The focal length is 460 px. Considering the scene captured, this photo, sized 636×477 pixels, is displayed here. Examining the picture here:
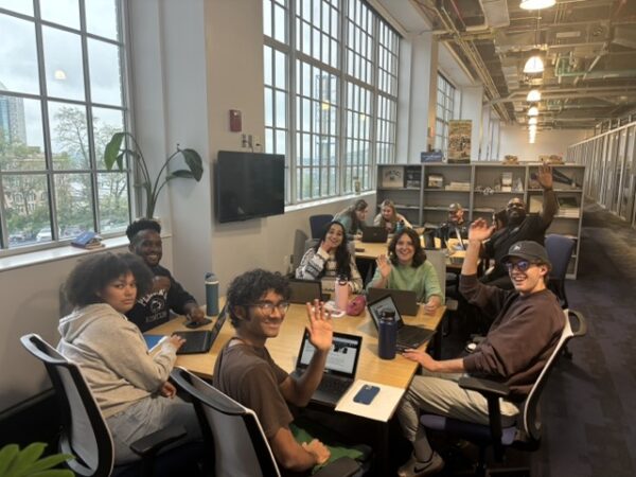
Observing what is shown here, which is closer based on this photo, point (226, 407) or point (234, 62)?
point (226, 407)

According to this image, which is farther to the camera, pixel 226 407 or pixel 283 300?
pixel 283 300

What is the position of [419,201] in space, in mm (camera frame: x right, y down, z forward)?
(1720, -621, 7777)

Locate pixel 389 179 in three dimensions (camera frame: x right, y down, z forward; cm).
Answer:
(123, -101, 784)

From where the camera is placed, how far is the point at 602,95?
10648 mm

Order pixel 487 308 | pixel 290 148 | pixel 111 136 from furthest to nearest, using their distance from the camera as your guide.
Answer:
pixel 290 148 → pixel 111 136 → pixel 487 308

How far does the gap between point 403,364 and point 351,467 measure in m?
0.64

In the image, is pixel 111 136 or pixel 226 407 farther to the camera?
pixel 111 136

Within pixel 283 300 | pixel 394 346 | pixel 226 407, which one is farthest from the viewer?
pixel 394 346

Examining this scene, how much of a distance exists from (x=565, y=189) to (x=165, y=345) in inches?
248

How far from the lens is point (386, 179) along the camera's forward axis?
7.87m

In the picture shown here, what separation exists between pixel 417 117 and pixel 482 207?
267 cm

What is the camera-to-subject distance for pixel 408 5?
7289 mm

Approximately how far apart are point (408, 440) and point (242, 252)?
7.91ft

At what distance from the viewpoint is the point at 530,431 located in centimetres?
188

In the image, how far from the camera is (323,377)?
6.17 ft

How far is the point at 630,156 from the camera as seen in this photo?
443 inches

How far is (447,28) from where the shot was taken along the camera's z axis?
267 inches

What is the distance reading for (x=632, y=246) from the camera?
8820mm

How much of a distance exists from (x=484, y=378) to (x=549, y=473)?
0.84 meters

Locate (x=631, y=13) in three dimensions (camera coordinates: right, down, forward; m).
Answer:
(4.00, -2.88, 5.85)

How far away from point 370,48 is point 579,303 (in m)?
5.11

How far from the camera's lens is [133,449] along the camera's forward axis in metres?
1.52
